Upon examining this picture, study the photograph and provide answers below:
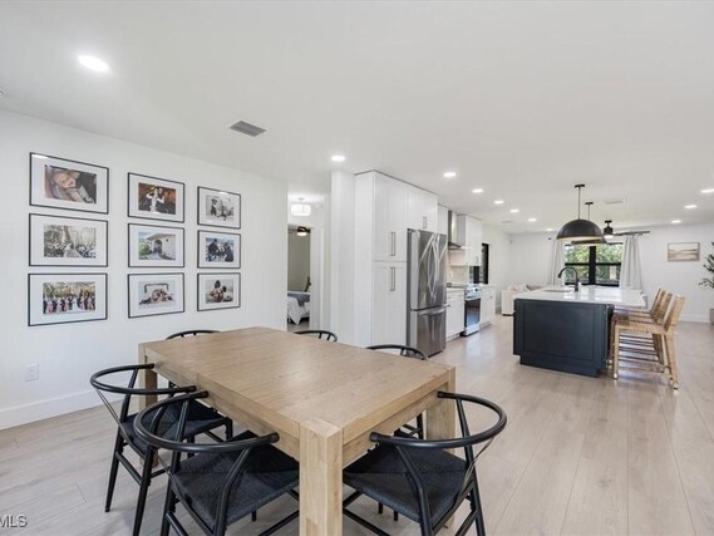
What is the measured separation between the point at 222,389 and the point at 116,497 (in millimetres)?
1142

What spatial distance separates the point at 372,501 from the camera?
6.16ft

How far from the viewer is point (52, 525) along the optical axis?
158cm

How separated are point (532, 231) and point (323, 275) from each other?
24.0 feet

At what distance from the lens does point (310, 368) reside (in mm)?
1646

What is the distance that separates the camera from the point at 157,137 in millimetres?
2932

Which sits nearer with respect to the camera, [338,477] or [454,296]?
[338,477]

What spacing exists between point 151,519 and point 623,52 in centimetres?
338

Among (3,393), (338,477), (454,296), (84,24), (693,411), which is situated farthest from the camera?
(454,296)

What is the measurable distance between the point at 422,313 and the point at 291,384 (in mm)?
3461

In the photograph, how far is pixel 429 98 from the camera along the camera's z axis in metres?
2.30

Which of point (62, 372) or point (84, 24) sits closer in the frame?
point (84, 24)

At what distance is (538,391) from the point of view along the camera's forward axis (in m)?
3.55

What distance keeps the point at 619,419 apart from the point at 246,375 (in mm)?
3081

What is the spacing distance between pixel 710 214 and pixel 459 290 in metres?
5.41

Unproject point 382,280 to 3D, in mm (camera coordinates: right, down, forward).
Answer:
(294, 152, 4121)

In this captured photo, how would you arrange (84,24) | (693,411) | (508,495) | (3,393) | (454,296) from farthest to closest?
(454,296) > (693,411) > (3,393) > (508,495) > (84,24)

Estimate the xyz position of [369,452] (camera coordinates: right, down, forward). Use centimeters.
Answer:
(5, 83, 152)

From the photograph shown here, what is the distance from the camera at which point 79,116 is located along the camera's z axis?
8.24 ft

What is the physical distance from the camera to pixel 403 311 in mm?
4515

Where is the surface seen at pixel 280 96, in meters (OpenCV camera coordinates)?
(-0.52, -1.15, 2.24)

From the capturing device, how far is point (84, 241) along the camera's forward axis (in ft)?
9.15

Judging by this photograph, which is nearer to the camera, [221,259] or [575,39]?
[575,39]
